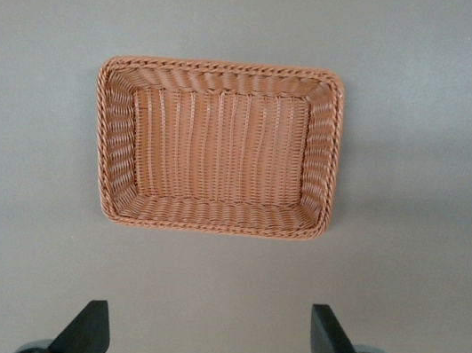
Tell me the gap between the fingertips and the brown basket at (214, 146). roughly 41.0 cm
